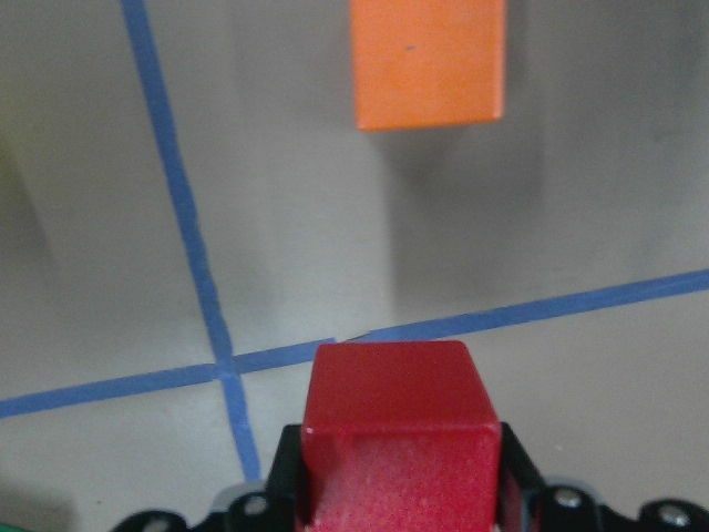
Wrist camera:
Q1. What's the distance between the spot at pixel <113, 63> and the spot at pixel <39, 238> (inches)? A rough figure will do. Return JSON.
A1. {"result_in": 3}

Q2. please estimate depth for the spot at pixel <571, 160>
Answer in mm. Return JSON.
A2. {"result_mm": 223}

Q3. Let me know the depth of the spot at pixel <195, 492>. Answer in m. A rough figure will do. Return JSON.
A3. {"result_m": 0.27}

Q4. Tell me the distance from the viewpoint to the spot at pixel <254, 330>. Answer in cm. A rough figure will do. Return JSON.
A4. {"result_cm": 25}

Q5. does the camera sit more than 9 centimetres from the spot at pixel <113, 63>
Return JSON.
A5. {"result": true}

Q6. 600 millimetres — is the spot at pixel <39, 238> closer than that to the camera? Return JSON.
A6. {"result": true}

